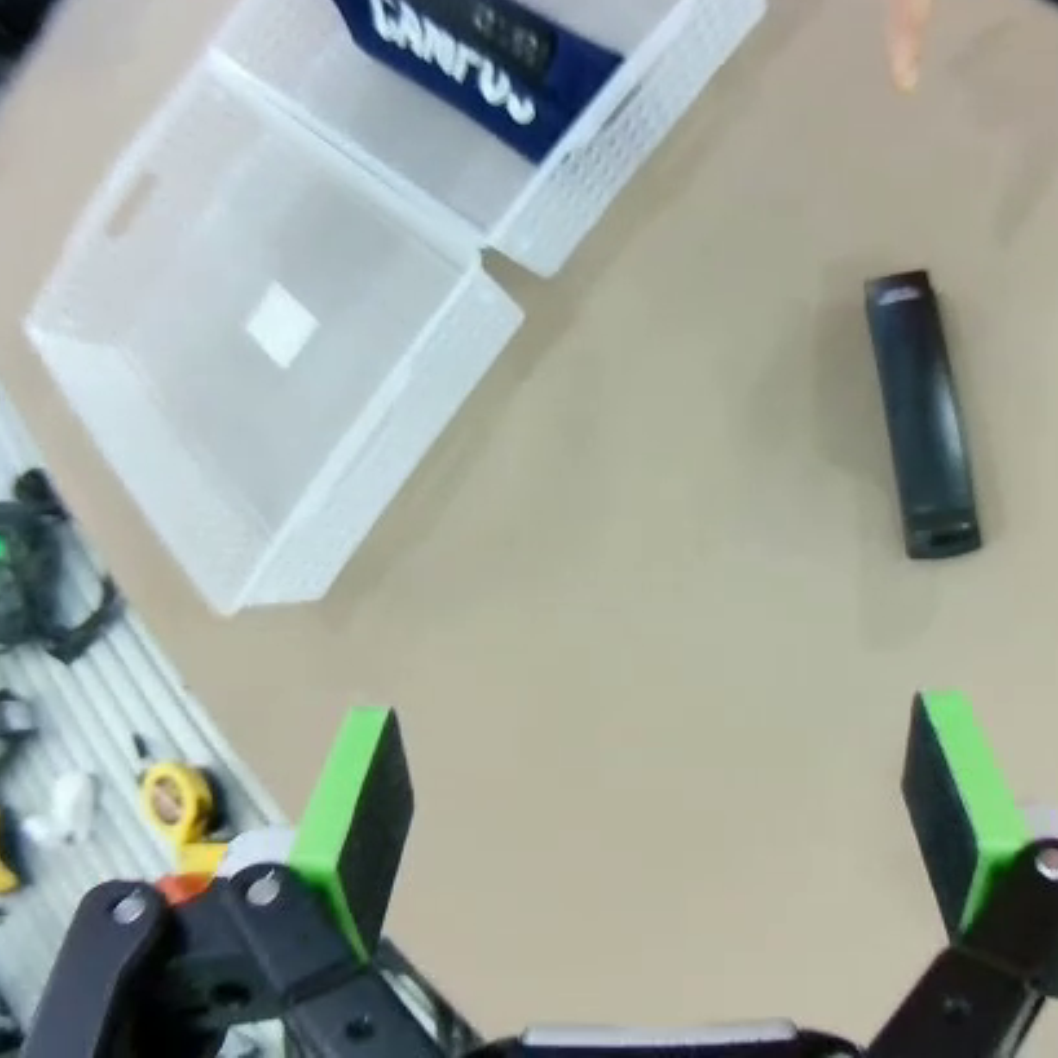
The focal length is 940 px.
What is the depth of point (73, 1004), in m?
0.071
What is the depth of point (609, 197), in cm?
47.5
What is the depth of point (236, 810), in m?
0.645
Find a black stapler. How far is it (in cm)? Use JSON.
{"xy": [924, 415], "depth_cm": 36.3}
